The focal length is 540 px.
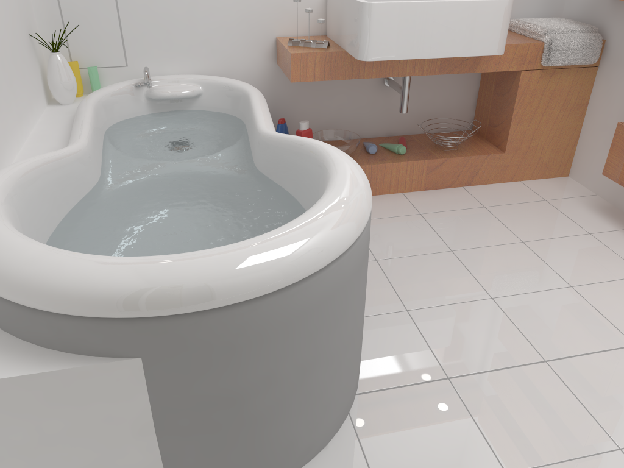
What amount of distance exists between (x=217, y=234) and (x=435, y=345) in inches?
31.6

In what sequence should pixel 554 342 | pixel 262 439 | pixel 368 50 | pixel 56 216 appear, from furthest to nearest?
pixel 368 50 → pixel 554 342 → pixel 56 216 → pixel 262 439

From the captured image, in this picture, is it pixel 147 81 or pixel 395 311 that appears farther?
pixel 147 81

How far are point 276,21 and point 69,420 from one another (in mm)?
2031

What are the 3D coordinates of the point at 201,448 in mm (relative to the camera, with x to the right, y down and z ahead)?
(-238, 461, 1163)

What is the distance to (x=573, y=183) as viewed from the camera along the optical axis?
2857 millimetres

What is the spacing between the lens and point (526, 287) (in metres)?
2.04

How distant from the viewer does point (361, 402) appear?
1.56 metres

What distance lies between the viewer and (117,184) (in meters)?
1.79

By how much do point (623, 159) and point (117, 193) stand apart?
2.07m

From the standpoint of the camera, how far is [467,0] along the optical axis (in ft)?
6.99

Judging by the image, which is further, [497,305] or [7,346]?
[497,305]

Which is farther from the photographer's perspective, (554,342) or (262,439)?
(554,342)

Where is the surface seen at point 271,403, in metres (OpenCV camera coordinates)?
(-0.09, 0.37, 1.18)

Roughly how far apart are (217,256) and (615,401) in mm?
1273

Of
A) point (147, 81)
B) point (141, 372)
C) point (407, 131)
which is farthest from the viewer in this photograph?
point (407, 131)

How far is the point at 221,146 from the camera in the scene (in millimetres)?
2094

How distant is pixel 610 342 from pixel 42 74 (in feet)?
8.01

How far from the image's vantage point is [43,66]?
2.34m

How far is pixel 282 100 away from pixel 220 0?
0.54 meters

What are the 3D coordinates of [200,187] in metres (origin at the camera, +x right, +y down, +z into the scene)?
(-0.37, -0.15, 1.77)

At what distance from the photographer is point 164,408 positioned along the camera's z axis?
1.09m

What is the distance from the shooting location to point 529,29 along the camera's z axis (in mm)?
2597
